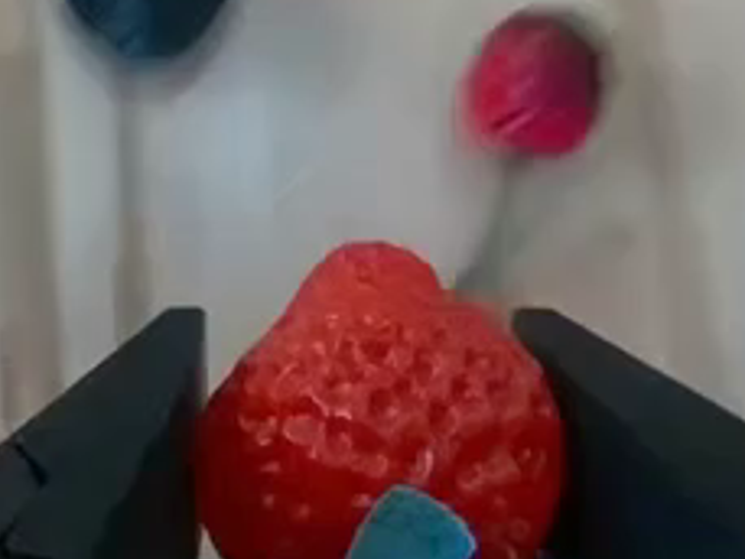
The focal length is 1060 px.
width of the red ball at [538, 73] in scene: 0.020 metres
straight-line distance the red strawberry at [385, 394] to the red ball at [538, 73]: 0.072 metres
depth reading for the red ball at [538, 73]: 0.143 metres
